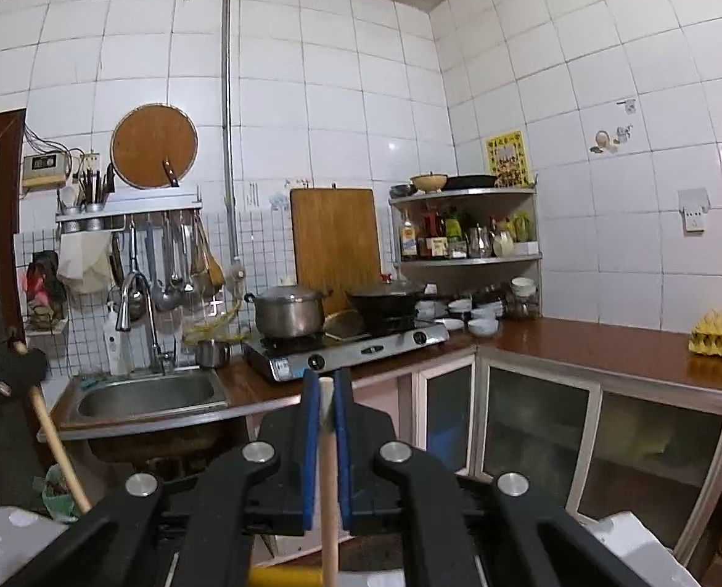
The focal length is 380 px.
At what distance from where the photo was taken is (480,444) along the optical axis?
145.6 centimetres

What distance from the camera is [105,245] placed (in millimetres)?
1122

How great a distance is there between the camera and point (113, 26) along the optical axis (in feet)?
3.621

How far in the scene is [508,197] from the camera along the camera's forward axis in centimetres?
175.8

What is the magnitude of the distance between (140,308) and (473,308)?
1.534 meters

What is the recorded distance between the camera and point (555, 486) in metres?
1.158

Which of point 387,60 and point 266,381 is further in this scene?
point 387,60

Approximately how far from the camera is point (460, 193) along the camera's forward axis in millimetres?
1668

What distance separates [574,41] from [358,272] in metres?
1.585

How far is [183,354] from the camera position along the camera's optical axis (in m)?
1.360

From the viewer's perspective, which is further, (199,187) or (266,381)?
(199,187)

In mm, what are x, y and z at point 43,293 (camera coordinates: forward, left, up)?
(1033, 1154, -14)

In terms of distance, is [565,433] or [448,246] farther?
[448,246]

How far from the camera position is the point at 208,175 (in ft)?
4.665

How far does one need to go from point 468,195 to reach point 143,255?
1427 millimetres

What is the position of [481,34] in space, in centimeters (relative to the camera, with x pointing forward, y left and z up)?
(173.1, -73.5, 146.4)

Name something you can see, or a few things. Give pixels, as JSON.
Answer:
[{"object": "bench", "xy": [650, 559]}]

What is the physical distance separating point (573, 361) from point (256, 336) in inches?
45.71
